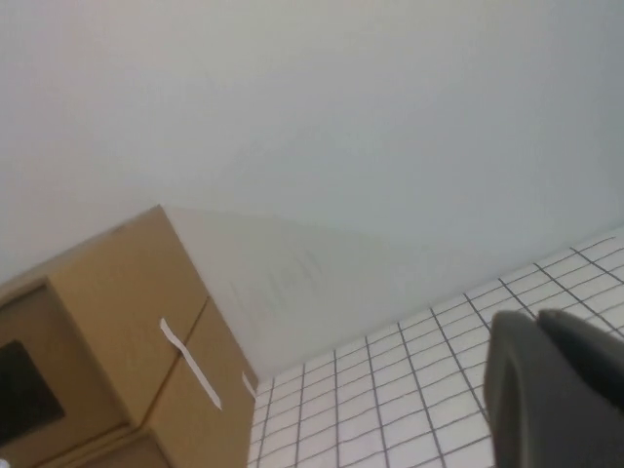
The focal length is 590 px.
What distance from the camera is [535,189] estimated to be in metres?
0.743

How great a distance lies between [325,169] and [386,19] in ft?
0.611

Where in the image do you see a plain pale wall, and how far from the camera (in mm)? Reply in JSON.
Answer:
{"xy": [342, 117], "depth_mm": 716}

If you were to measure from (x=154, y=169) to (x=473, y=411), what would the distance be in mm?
467

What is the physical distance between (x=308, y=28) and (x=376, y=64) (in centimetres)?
9.0

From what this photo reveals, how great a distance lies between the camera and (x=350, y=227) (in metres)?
0.763

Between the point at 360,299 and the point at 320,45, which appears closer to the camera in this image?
the point at 320,45

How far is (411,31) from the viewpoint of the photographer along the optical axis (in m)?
0.683

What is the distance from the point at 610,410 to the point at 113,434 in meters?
0.439

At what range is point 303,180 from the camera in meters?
0.743

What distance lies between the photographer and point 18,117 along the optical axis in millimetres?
723

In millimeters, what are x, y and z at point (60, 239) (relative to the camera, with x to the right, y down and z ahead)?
(-316, -2, 773)

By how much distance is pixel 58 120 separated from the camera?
724mm

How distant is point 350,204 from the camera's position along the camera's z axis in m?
0.752

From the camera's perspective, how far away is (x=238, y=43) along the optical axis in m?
0.690

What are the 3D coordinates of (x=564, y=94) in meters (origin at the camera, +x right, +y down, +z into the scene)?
(0.308, -0.174, 0.705)
